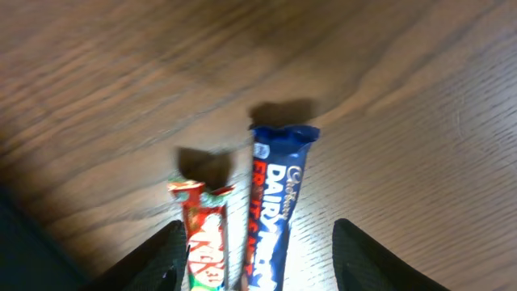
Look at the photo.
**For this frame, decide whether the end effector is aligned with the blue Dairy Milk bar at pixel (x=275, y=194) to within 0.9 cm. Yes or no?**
no

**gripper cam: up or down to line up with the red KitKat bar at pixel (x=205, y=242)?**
down

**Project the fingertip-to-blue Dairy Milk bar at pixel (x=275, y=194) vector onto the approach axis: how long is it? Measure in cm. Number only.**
5.2

